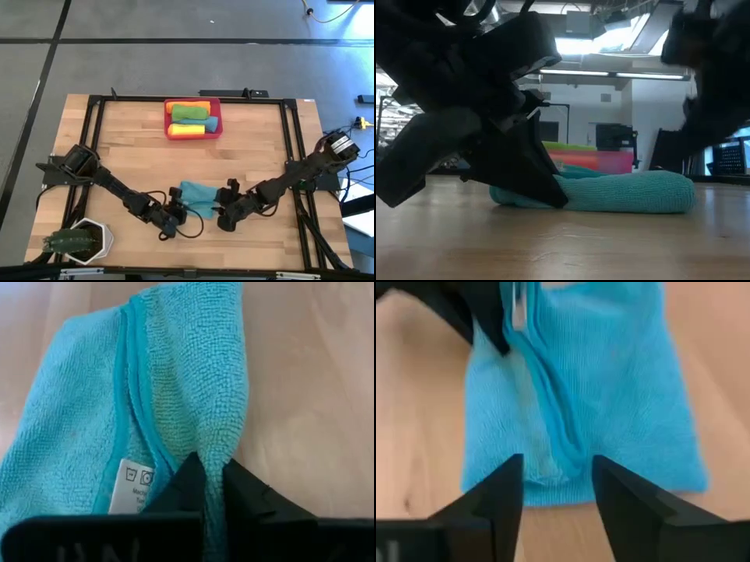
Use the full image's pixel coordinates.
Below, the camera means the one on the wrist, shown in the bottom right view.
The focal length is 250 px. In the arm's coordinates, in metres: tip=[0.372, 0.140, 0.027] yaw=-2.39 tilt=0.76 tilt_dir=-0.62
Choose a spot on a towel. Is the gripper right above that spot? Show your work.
Towel: at (603, 391)
Going straight down, the gripper lands at: (568, 475)
Gap right in the image ≈ 0.022 m
Gap up in the image ≈ 0.050 m
Image right, in the arm's axes = (cos(yaw), sin(yaw)) = (cos(-2.39), sin(-2.39)) = (-0.731, -0.683)
Image up, in the arm's axes = (-sin(yaw), cos(yaw)) = (0.683, -0.731)
Move = gap right × image right + gap up × image up = 0.022 × (-0.731, -0.683) + 0.050 × (0.683, -0.731) = (0.018, -0.052) m
Target = tip + move = (0.372, 0.140) + (0.018, -0.052) = (0.390, 0.088) m
Length of the move = √(0.018² + (-0.052)²) = 0.055 m
Lined up (within 0.02 m)? 0.055 ≥ 0.02, so no
